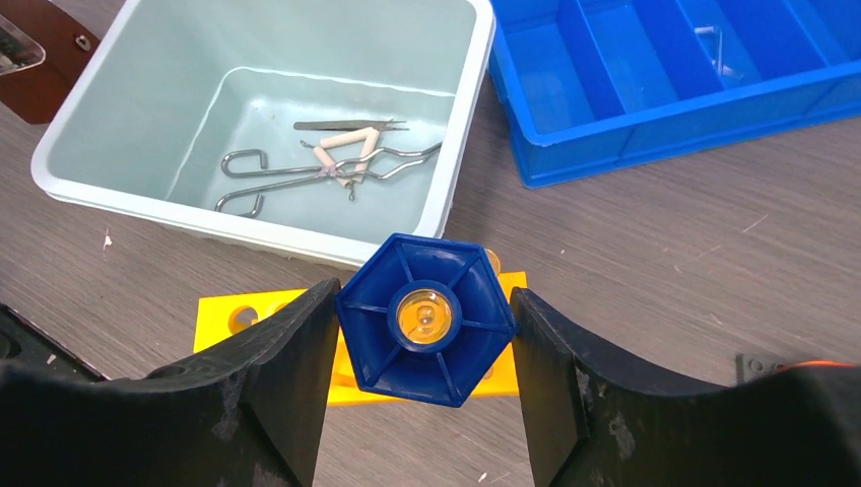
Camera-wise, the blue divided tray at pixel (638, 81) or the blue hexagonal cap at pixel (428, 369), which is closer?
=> The blue hexagonal cap.
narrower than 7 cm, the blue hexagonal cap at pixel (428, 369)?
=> Yes
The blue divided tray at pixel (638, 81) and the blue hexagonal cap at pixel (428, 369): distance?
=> Roughly 413 mm.
